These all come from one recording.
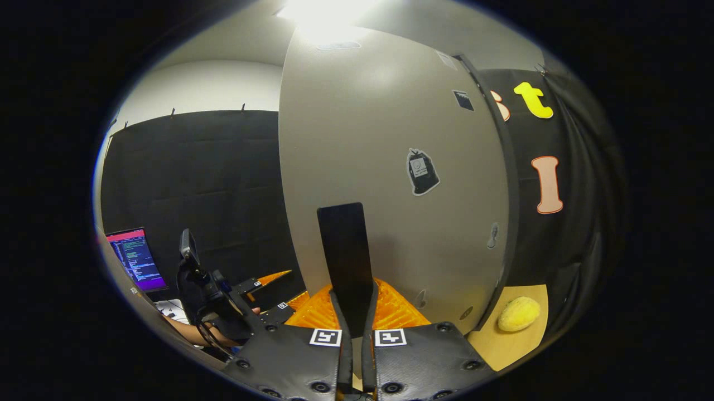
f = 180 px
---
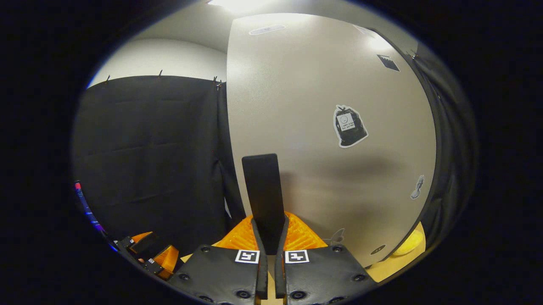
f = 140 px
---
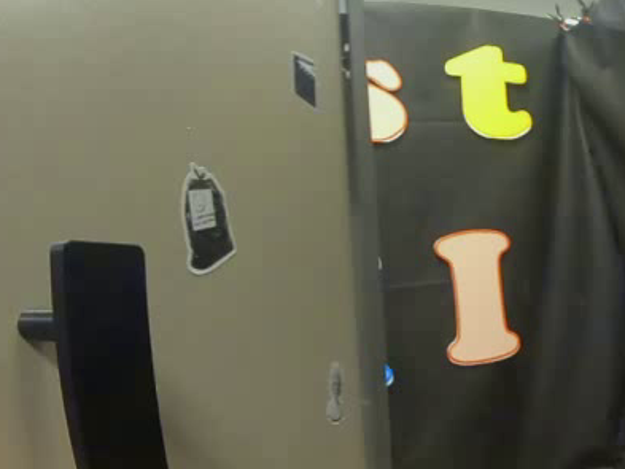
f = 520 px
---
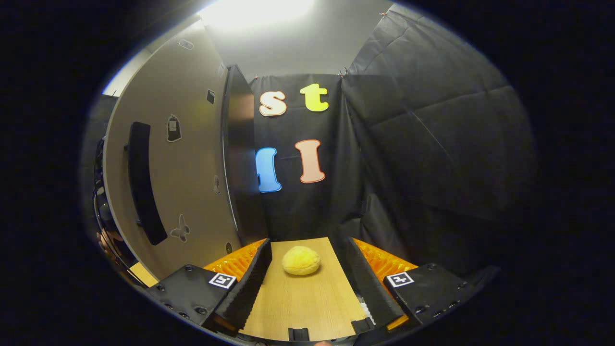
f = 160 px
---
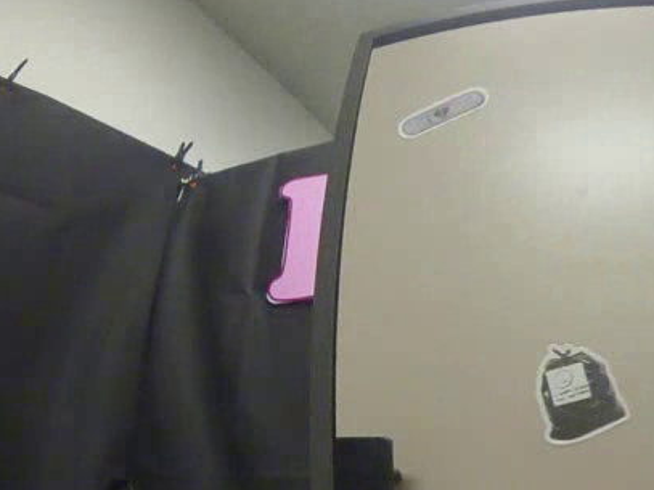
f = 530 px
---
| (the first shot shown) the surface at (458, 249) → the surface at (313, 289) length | 6 inches |
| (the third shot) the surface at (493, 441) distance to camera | 36 inches |
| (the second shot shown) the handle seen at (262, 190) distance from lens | 5 inches |
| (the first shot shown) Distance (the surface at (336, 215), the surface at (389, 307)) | 3 inches |
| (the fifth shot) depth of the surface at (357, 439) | 9 inches |
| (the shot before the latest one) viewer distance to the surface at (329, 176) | 40 inches |
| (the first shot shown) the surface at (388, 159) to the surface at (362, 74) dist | 4 inches |
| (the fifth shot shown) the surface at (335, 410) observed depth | 10 inches |
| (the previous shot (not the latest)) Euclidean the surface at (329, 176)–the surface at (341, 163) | 5 inches |
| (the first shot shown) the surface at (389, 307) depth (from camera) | 4 inches |
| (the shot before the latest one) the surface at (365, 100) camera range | 28 inches |
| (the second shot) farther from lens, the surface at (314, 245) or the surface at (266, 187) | the surface at (266, 187) |
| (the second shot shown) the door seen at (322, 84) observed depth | 5 inches |
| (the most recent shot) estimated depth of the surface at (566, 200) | 10 inches |
